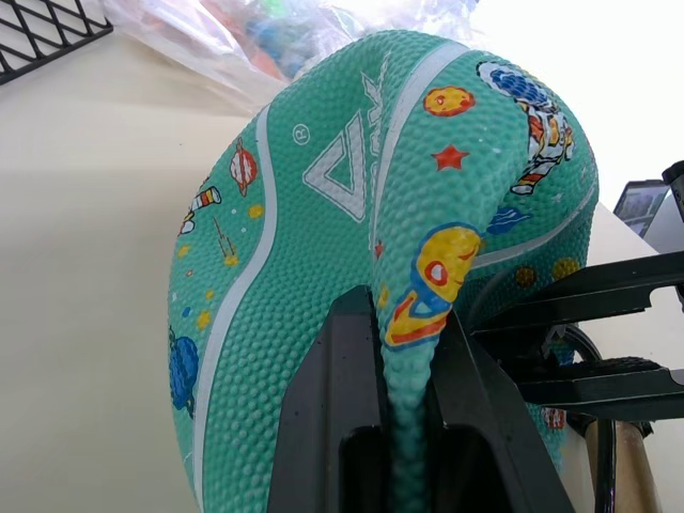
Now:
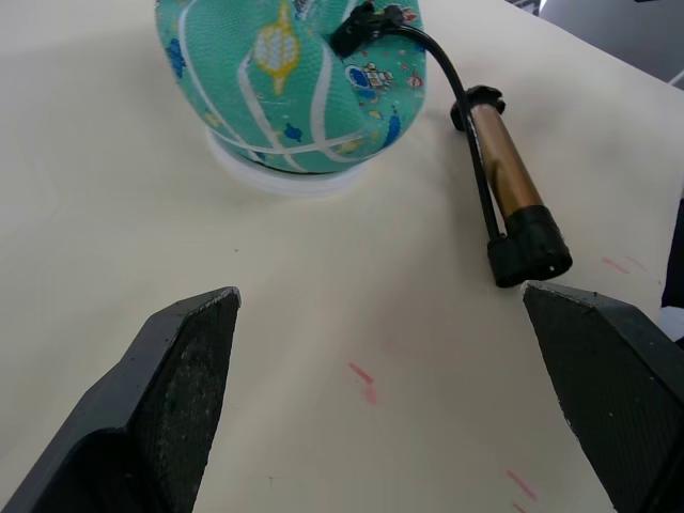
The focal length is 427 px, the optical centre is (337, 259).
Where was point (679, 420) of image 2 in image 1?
on the gripper
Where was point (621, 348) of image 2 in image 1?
on the gripper
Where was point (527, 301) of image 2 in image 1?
on the gripper
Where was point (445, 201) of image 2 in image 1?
out of view
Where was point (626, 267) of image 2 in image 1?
out of view
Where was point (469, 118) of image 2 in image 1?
[612, 451]
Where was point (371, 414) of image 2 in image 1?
out of view
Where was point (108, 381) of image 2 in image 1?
on the gripper
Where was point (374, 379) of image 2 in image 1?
out of view
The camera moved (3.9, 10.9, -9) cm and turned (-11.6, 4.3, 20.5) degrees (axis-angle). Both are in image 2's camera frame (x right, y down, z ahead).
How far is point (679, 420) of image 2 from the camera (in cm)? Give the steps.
Match in image 1: it moves with the camera, so can't triangulate
Depth by eye ≈ 5.6 cm
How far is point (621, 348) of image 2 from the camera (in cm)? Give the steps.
Match in image 1: it moves with the camera, so can't triangulate
Depth by eye ≈ 6.8 cm
